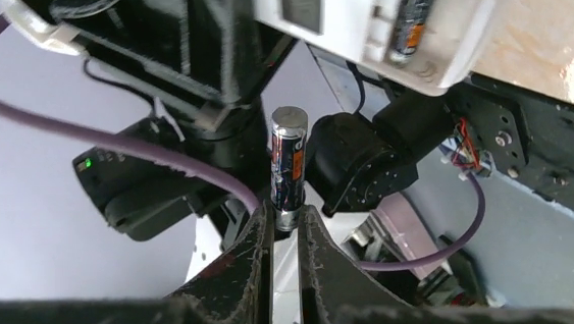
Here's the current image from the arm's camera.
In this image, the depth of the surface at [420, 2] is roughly 12.6 cm.
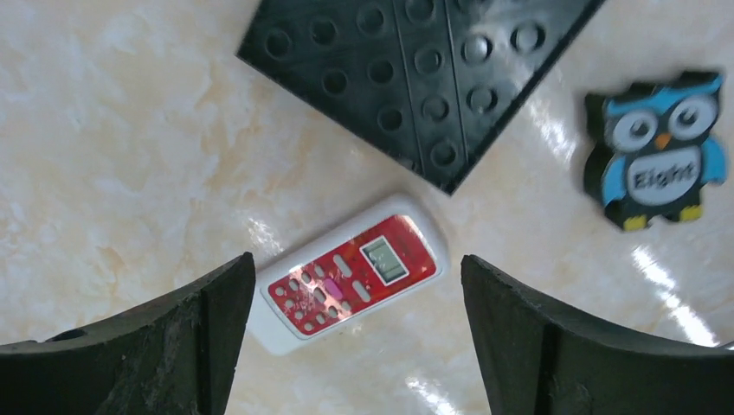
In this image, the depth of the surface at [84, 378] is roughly 5.7 cm.
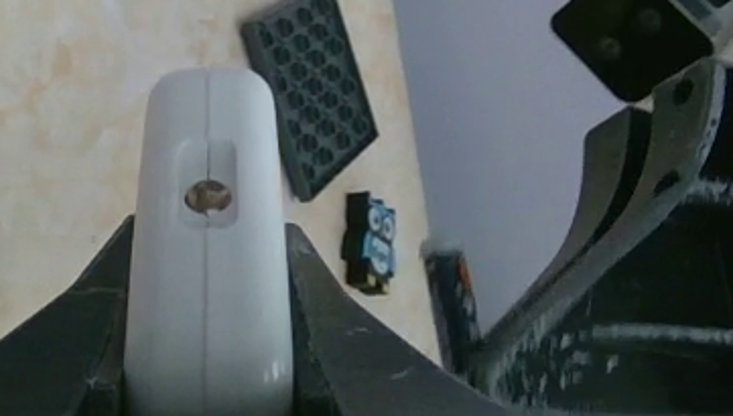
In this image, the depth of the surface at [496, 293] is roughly 84.8 cm.
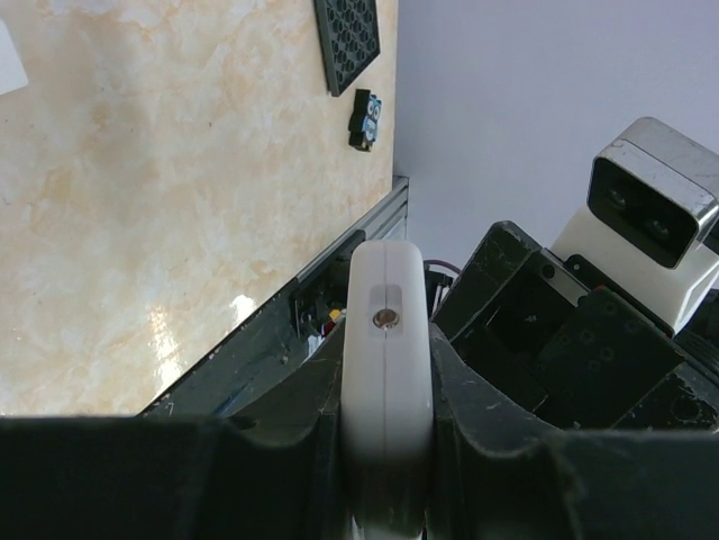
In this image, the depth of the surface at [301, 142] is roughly 50.6 cm.
